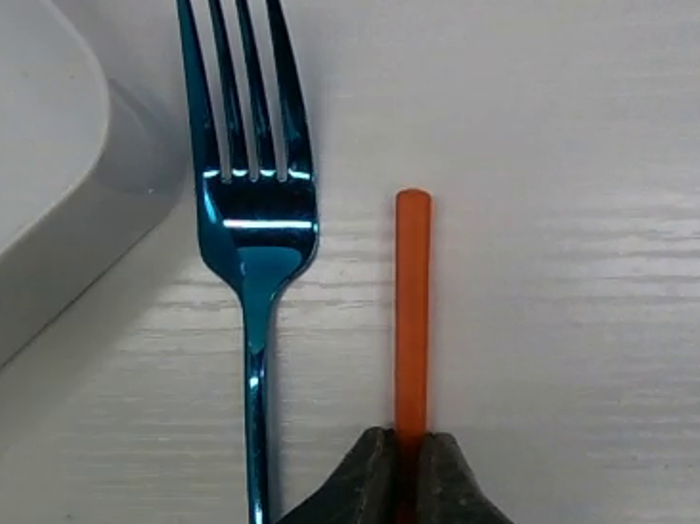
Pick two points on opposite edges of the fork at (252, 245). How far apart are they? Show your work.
Actual span ~ 2.3 cm
Edge pixels: (201, 250), (317, 240)
Span in the image = sqrt((317 - 201)**2 + (250 - 240)**2) = 116 px
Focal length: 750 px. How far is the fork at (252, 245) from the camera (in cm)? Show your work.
Distance from the camera = focal length * actual span / span in the image = 750 * 2.3 / 116 = 14.9 cm
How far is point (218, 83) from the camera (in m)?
0.14
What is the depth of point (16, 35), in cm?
14.7
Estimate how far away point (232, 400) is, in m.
0.15
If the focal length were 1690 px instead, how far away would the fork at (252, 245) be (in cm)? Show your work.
Distance from the camera = focal length * actual span / span in the image = 1690 * 2.3 / 116 = 33.5 cm
